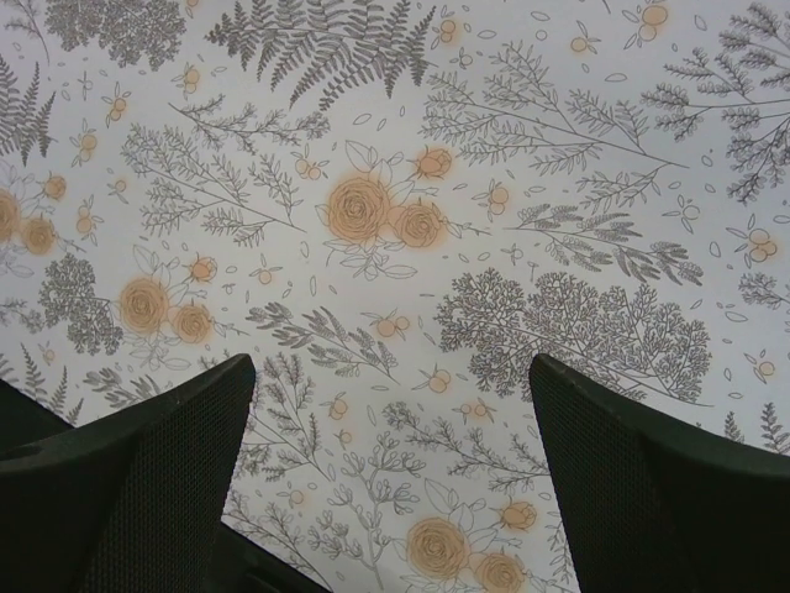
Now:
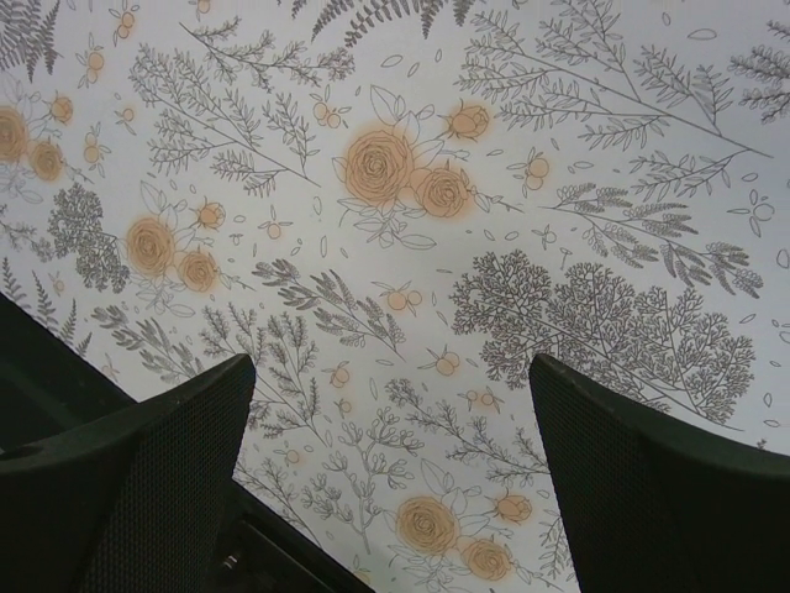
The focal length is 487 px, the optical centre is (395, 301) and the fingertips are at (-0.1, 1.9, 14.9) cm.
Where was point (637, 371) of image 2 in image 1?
[611, 364]
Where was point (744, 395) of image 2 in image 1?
[707, 373]
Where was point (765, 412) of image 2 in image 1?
[728, 385]
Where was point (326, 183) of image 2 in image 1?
[311, 228]
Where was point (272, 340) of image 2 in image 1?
[268, 381]
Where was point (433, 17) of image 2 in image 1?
[394, 81]
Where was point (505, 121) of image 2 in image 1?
[466, 159]
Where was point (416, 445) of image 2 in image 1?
[418, 466]
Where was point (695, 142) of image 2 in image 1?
[626, 161]
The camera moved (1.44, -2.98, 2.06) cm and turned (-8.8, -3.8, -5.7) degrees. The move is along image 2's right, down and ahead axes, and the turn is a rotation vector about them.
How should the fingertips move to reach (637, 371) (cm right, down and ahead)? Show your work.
Same point in image 1: (611, 364)
Lens distortion: small
Corrected for the turn = (611, 364) rotated by (8.8, 3.8, 5.7) degrees = (644, 313)
Disparity in y = 313 - 371 = -58 px
Pixels from centre = 313 - 301 = 12 px
Depth = (focal length * move down - pixels from centre * move ahead) / disparity = (487 * (-2.98) - 12 * 2.06) / (-58) = (-1451.26 - 24.72) / (-58) = -1475.98 / (-58) = 25.4 cm
Right of the camera = (x - centre x) * depth / focal length = (637 - 395) * 25.4 / 487 = 12.6 cm
Down from the camera = (y - centre y) * depth / focal length = (371 - 301) * 25.4 / 487 = 3.7 cm
From the fingertips = (right, down, depth) - fingertips = (12.6, 3.7, 25.4) - (-0.1, 1.9, 14.9) = (12.7, 1.8, 10.5) cm
Is that point where the fingertips would close? no
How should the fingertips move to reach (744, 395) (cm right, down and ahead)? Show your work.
Same point in image 1: (707, 373)
Lens distortion: small
Corrected for the turn = (707, 373) rotated by (8.8, 3.8, 5.7) degrees = (744, 332)
Disparity in y = 332 - 395 = -63 px
Pixels from centre = 332 - 301 = 31 px
Depth = (focal length * move down - pixels from centre * move ahead) / disparity = (487 * (-2.98) - 31 * 2.06) / (-63) = (-1451.26 - 63.86) / (-63) = -1515.12 / (-63) = 24.0 cm
Right of the camera: about 17.5 cm
Down from the camera: about 4.7 cm
From the fingertips = (right, down, depth) - fingertips = (17.5, 4.7, 24.0) - (-0.1, 1.9, 14.9) = (17.6, 2.8, 9.1) cm
Is that point where the fingertips would close? no
